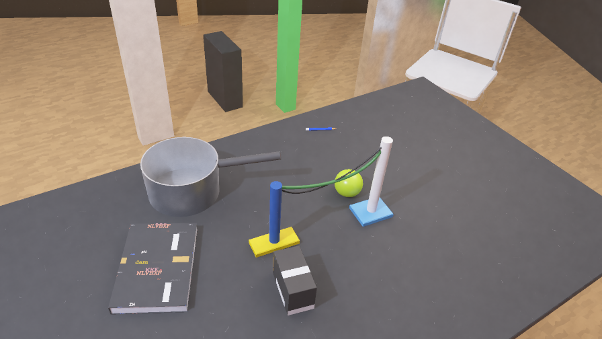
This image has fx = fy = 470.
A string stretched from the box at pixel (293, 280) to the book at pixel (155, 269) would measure 0.33 m.
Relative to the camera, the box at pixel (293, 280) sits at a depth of 1.02 m.
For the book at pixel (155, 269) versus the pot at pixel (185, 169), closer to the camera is the book.
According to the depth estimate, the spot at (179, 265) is 1.10 m from the camera.
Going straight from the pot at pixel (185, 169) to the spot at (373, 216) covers 0.56 m.
